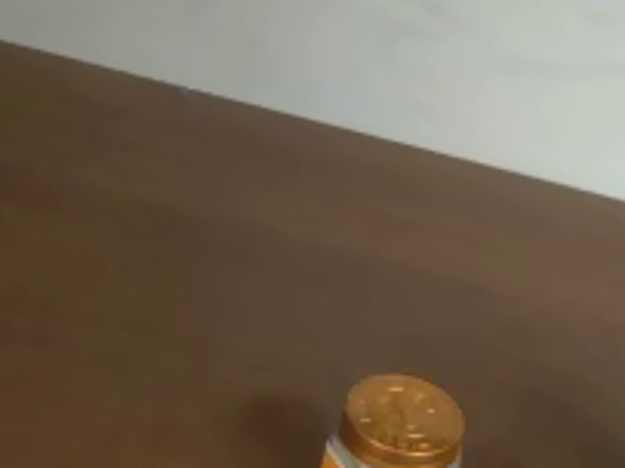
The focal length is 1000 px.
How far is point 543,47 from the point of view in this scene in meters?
0.59

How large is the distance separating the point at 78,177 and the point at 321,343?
0.569 ft

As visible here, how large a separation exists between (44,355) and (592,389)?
228 mm

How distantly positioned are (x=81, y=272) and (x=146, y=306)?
1.46 inches

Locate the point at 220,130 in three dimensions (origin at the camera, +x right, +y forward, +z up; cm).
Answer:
(-5.3, 59.8, 6.0)

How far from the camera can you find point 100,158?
21.42 inches

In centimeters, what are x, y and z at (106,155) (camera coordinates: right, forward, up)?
(-11.0, 54.9, 4.2)

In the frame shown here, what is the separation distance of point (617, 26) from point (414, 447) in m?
0.36

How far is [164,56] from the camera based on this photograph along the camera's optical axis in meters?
0.65

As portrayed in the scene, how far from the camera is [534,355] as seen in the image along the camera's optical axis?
0.45 meters

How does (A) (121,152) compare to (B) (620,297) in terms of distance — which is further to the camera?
(A) (121,152)

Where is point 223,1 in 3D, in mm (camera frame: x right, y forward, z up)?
(-53, 620, 142)

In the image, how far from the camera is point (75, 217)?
48.4 cm

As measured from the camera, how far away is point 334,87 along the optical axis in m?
0.63

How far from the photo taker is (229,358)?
0.41m

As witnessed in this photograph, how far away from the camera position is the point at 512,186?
1.974 feet

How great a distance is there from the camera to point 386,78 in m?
0.62

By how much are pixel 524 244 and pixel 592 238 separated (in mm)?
46

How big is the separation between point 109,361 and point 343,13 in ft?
0.97
